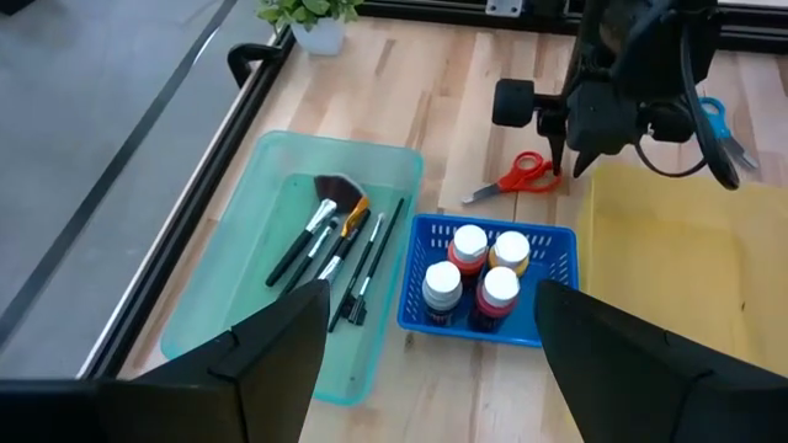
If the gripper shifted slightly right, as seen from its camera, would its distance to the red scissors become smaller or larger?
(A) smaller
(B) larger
A
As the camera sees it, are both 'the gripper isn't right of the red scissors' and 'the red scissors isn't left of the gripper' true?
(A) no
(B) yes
B
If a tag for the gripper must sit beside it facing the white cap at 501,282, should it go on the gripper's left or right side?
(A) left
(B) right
B
